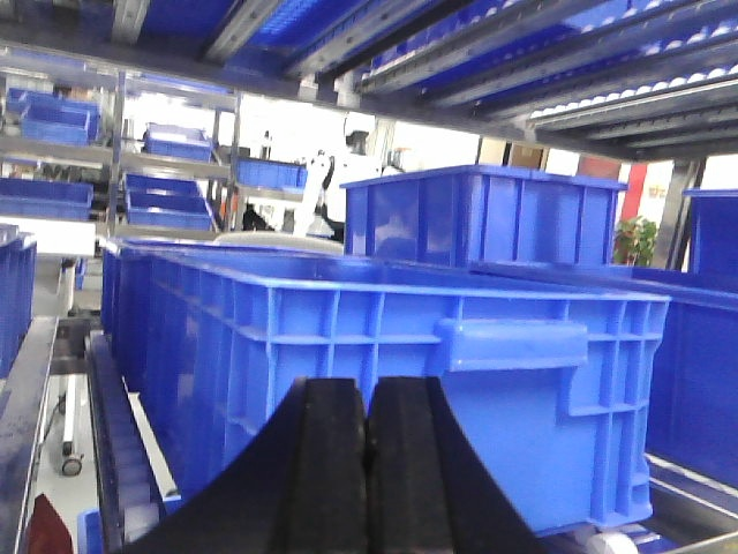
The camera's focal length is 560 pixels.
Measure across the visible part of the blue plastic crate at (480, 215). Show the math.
Actual size ≈ 51.2 cm
Opposite edges: (347, 215), (614, 215)
Apparent size = 614 − 347 = 267 px
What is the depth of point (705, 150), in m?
1.194
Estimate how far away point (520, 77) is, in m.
0.957
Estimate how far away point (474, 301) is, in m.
0.342
